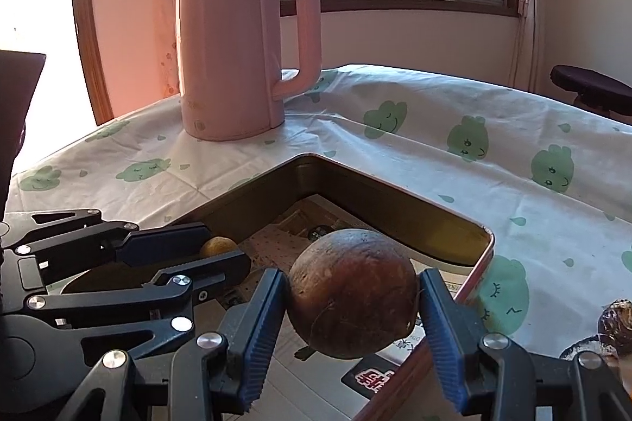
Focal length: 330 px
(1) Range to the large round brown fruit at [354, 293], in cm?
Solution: Somewhere near 10.0 centimetres.
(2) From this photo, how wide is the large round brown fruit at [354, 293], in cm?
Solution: Maybe 4.6 centimetres.
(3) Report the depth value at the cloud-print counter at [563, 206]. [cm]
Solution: 25.2 centimetres.
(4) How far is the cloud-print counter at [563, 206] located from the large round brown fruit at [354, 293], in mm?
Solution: approx 242 millimetres
